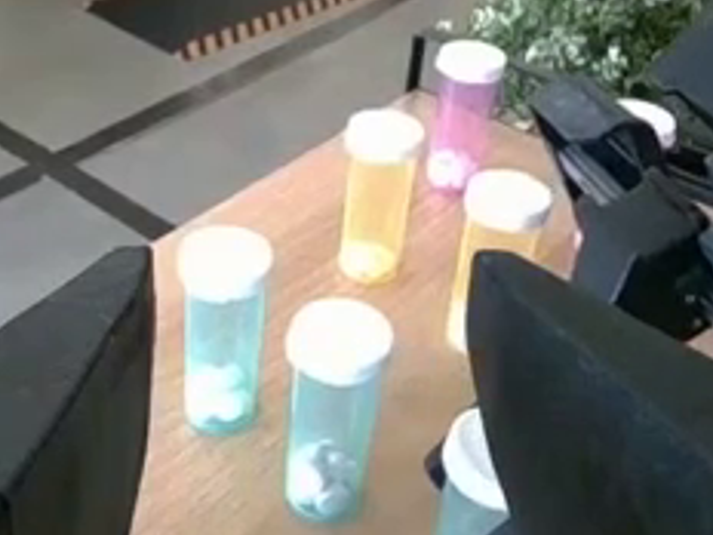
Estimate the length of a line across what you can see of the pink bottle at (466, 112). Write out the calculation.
Real size ≈ 6.4 cm
Edges: (461, 187), (471, 40)
Size in the image = sqrt((471 - 461)^2 + (187 - 40)^2) = 147 px
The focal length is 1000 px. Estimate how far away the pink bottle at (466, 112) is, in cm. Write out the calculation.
Distance from the camera = focal length * real size / size in the image = 1000 * 6.4 / 147 = 43.5 cm
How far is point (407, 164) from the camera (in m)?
0.346
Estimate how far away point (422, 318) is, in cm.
35.2
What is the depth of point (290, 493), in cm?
28.0
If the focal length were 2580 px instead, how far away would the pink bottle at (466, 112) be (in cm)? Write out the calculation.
Distance from the camera = focal length * real size / size in the image = 2580 * 6.4 / 147 = 112.3 cm
